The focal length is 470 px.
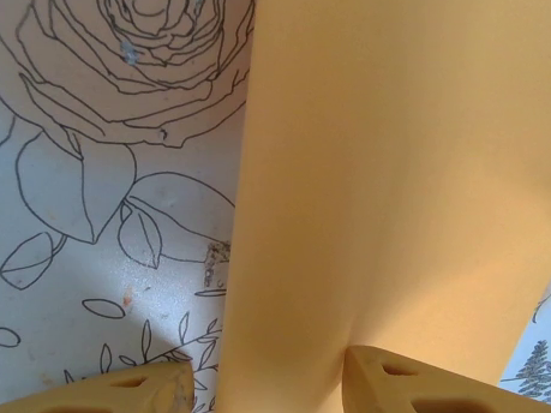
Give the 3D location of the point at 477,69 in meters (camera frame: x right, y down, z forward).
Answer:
(0.033, -0.023, 0.079)

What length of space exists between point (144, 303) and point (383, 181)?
0.149 ft

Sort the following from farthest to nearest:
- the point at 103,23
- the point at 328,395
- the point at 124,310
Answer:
the point at 328,395, the point at 124,310, the point at 103,23

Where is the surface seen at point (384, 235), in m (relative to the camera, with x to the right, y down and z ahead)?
(0.020, 0.005, 0.089)

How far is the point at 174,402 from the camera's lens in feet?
0.284

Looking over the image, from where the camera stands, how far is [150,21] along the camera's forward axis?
0.186 feet

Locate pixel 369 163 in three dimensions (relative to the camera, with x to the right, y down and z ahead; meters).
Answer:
(0.015, -0.007, 0.079)

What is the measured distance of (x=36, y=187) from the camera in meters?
0.061

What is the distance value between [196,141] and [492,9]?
5.1 cm

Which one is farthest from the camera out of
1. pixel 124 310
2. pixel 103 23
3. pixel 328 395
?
pixel 328 395

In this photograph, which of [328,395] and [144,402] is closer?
[144,402]

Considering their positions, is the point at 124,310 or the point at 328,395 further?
the point at 328,395

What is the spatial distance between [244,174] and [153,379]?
38 mm

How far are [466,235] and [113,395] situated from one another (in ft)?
0.243

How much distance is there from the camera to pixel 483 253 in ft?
0.348

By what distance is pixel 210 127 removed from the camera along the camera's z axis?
0.219ft

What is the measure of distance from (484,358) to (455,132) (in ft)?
0.247

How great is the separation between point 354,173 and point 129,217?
37mm

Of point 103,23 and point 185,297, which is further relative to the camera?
point 185,297

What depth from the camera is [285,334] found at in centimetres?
9.0

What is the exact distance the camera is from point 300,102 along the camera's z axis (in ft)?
0.226

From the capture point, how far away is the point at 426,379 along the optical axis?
0.253 feet

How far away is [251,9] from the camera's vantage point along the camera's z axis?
0.199 feet
